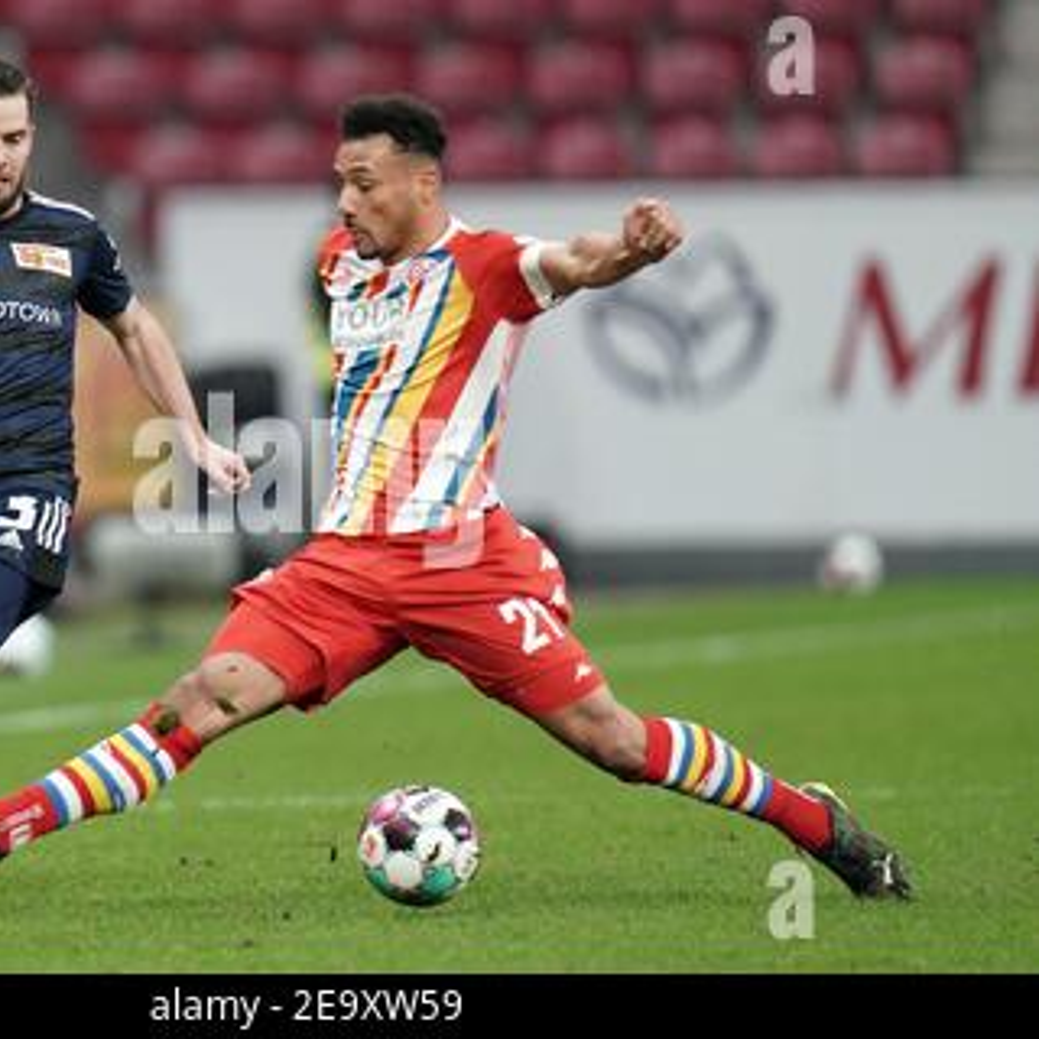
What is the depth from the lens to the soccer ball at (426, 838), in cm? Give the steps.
Opposite edges: (356, 850), (481, 850)
Real size parallel to the image plane: about 30.9 cm
Apparent size = 481 - 356 = 125 px
Focal length: about 3570 px
Distance = focal length * real size / apparent size = 3570 * 30.9 / 125 = 882.5 cm
